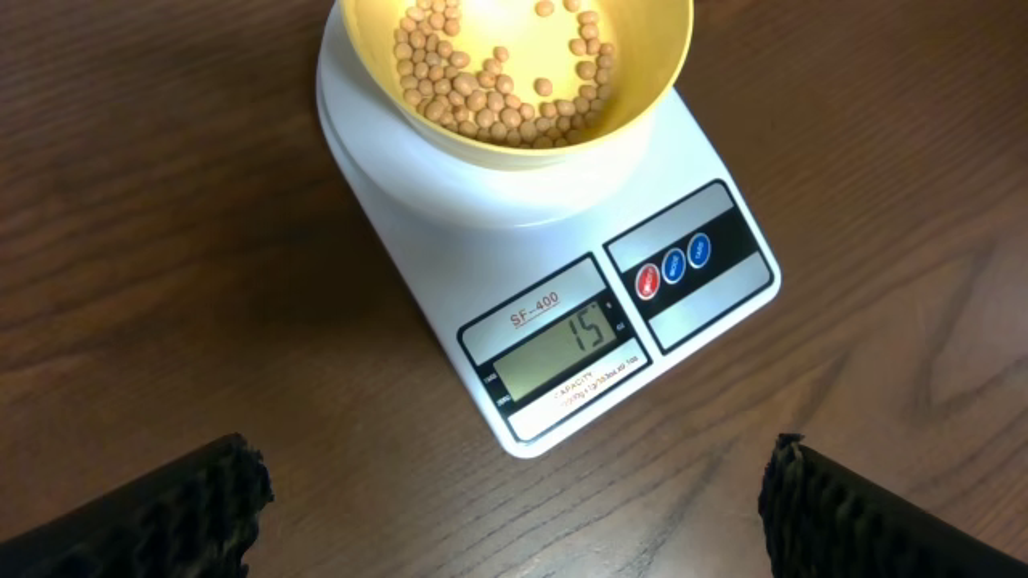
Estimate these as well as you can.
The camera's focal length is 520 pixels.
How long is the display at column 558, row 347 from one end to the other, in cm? 5 cm, roughly.
